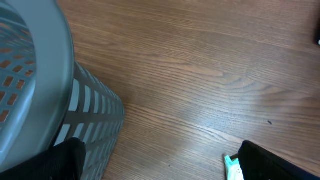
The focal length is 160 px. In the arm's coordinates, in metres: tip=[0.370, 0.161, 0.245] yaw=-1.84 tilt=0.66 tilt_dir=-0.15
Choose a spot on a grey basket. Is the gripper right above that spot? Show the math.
Grey basket: pixel (30, 75)
Where the gripper would land: (170, 130)
Gap right in the picture ≈ -0.258 m
Gap up in the picture ≈ 0.098 m
Picture right, in the arm's axes = (cos(yaw), sin(yaw)) = (cos(-1.84), sin(-1.84)) = (-0.266, -0.964)
Picture up, in the arm's axes = (-sin(yaw), cos(yaw)) = (0.964, -0.266)
Move = gap right · picture right + gap up · picture up = -0.258 · (-0.266, -0.964) + 0.098 · (0.964, -0.266) = (0.163, 0.223) m
New position = tip + move = (0.370, 0.161) + (0.163, 0.223) = (0.533, 0.384) m
Length of the move = √(0.163² + 0.223²) = 0.276 m
Lined up (within 0.02 m)? 0.276 ≥ 0.02, so no
